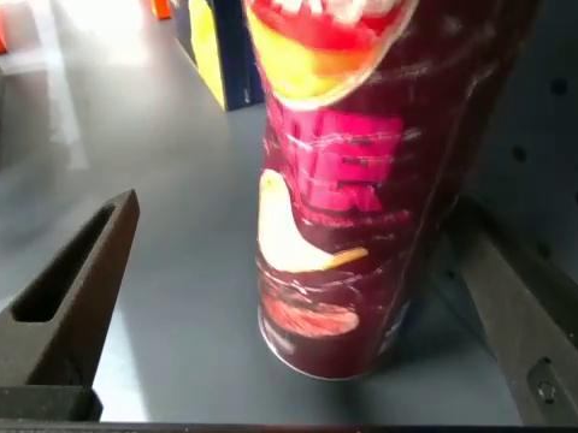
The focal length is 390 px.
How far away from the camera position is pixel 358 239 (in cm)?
10.2

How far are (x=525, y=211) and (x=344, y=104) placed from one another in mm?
101

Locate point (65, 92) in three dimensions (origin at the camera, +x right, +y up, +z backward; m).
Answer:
(-0.198, 0.111, -0.335)

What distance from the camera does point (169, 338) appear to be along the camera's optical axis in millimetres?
191

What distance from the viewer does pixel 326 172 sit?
0.088 metres

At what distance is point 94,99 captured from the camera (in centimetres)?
32.7

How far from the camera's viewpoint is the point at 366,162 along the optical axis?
0.084 m

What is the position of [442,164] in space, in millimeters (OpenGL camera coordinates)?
(33, 11, -88)

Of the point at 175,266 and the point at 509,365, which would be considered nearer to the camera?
the point at 509,365

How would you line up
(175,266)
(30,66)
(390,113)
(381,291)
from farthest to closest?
(30,66) → (175,266) → (381,291) → (390,113)

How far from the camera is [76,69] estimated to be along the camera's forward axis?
0.360 m

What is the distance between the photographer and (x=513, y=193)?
14.5cm

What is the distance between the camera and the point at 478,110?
0.081 meters

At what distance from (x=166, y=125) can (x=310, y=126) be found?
0.249 m

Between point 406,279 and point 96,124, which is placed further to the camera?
point 96,124

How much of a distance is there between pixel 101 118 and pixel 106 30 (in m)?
0.171

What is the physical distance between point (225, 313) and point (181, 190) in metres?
0.096

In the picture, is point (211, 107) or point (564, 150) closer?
point (564, 150)

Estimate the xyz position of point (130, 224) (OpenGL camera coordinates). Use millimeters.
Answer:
(-47, -2, -113)

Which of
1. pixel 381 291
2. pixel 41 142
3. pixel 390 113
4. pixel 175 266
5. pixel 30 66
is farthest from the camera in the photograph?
pixel 30 66

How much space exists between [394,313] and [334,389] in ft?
0.206

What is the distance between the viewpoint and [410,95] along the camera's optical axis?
0.072 metres

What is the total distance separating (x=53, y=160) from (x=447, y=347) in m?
0.280
